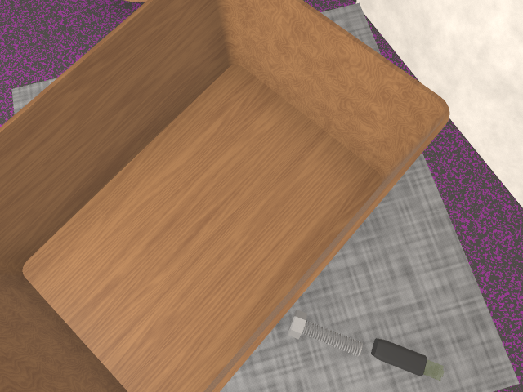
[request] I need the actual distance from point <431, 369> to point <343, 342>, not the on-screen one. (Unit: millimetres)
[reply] 71 millimeters
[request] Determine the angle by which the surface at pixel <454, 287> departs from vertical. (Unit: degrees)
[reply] 90 deg
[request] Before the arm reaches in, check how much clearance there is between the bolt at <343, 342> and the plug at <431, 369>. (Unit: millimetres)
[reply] 11 millimeters
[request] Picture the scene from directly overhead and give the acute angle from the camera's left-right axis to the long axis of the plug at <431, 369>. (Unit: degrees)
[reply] 21 deg
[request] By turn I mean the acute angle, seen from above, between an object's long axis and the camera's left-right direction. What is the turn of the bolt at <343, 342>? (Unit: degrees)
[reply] 21 deg
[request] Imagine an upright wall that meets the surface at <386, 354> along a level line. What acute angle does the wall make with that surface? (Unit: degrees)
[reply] 87 deg
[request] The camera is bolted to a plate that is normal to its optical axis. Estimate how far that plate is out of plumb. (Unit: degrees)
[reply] 74 deg
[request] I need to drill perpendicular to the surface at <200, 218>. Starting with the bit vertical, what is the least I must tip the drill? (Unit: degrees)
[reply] 0 deg
